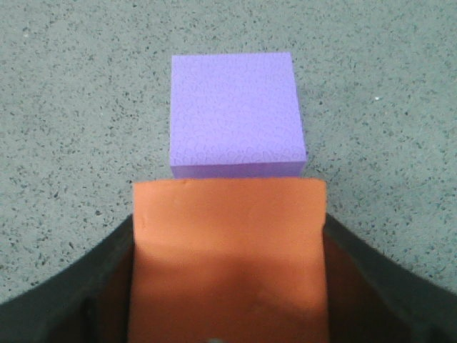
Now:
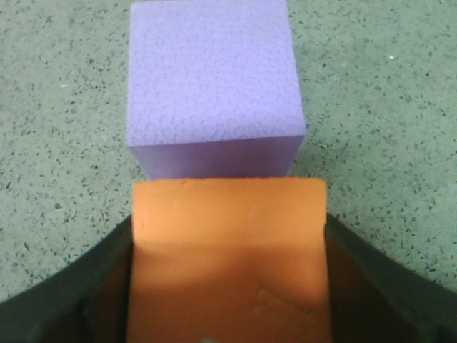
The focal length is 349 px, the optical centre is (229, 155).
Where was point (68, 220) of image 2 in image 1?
[107, 225]
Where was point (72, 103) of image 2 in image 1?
[111, 128]
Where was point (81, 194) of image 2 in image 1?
[117, 204]
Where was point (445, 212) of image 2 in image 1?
[419, 228]
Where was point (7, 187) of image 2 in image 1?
[55, 196]
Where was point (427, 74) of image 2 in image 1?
[406, 113]
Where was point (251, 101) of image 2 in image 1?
[265, 134]
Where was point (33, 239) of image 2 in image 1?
[77, 240]
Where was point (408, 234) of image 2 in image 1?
[388, 244]
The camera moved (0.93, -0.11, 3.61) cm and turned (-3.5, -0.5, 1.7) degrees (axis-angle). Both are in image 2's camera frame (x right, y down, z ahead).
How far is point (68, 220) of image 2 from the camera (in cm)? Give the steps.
In image 1: (107, 225)
Lens distortion: small
Without the rotation = (107, 225) rotated by (3.5, 0.5, -1.7) degrees = (113, 206)
Shift in x = 113 − 68 = 45 px
Pixels from centre = 113 − 229 = -116 px
Depth = (focal length × move right − pixels from centre × move ahead) ÷ shift = (349 × 0.93 − (-116) × 3.61) ÷ 45 = (324.57 − (-418.76)) ÷ 45 = 743.33 ÷ 45 = 16.5 cm
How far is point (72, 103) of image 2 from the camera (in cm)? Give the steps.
In image 1: (111, 128)
Lens distortion: small
Without the rotation = (111, 128) rotated by (3.5, 0.5, -1.7) degrees = (113, 110)
Shift in x = 113 − 72 = 41 px
Pixels from centre = 113 − 229 = -116 px
Depth = (focal length × move right − pixels from centre × move ahead) ÷ shift = (349 × 0.93 − (-116) × 3.61) ÷ 41 = (324.57 − (-418.76)) ÷ 41 = 743.33 ÷ 41 = 18.1 cm
